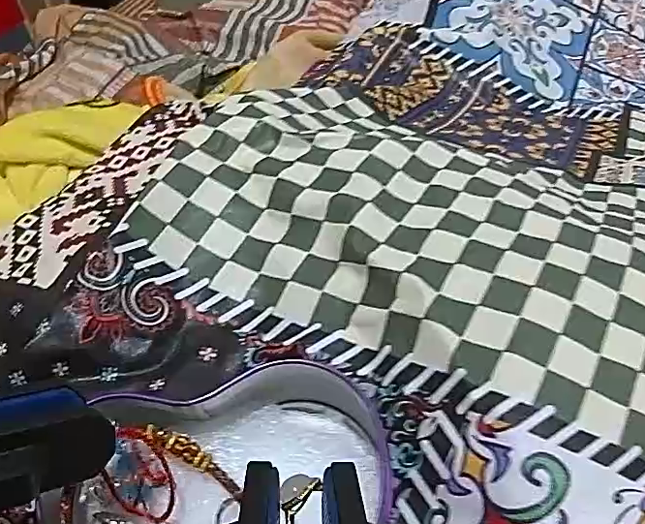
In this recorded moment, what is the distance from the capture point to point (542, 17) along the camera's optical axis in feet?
1.487

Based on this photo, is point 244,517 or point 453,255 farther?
point 453,255

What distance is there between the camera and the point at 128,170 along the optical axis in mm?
311

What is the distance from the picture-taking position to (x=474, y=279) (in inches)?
8.04

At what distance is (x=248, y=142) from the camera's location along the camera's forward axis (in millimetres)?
274

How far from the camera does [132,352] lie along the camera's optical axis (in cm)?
21.3

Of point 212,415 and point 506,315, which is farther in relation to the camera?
point 506,315

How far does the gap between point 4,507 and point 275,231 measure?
162 mm

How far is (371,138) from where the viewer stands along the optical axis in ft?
0.877

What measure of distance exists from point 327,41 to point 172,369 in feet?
1.428

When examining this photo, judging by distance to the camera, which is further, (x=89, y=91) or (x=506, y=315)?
(x=89, y=91)

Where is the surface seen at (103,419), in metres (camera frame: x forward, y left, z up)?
(0.128, 0.050, -0.036)

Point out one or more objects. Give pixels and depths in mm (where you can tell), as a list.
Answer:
- gold hoop [304,519]
- heart-shaped tin [309,379]: 175 mm
- checkered sheet [406,238]: 226 mm
- red thread bracelet [154,461]

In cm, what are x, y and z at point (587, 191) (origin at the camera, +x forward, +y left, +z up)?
(29.6, -14.0, 4.0)

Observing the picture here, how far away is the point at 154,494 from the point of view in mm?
155

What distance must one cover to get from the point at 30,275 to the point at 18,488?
0.157 meters

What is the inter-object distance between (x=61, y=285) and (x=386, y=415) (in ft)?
0.469

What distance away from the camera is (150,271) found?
0.229 metres
